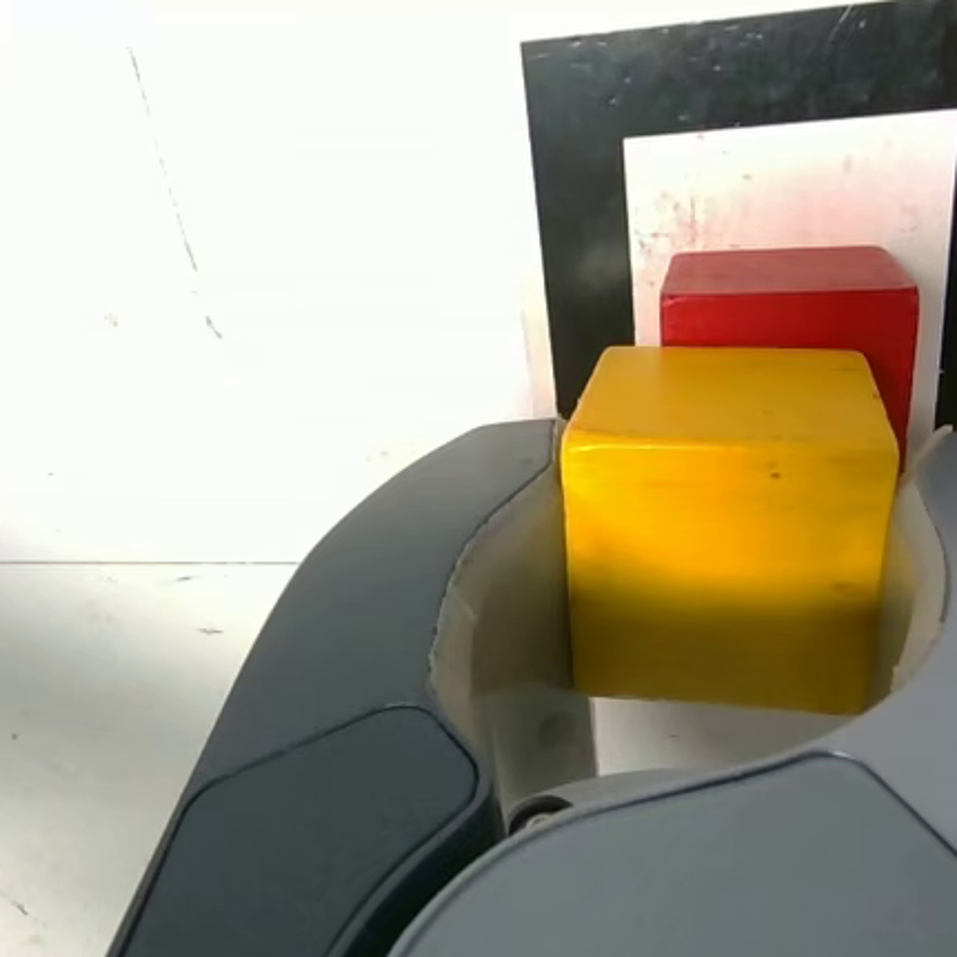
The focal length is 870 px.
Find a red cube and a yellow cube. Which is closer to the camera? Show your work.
Red cube: at (791, 325), depth: about 13.4 cm
Yellow cube: at (729, 556), depth: about 10.6 cm
Depths: 10.6 < 13.4
Closer to the camera: yellow cube
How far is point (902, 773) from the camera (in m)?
0.061
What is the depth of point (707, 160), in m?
0.165
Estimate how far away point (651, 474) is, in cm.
10.3
